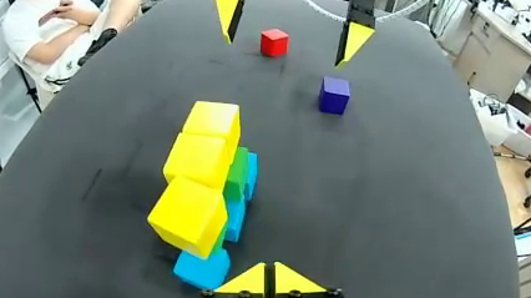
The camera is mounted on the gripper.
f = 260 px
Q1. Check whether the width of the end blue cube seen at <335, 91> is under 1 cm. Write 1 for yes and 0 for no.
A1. 0

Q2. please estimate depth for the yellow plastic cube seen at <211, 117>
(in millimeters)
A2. 164 mm

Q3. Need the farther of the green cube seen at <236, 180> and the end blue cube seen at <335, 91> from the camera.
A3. the end blue cube

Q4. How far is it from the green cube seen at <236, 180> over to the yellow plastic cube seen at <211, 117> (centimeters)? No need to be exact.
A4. 4 cm

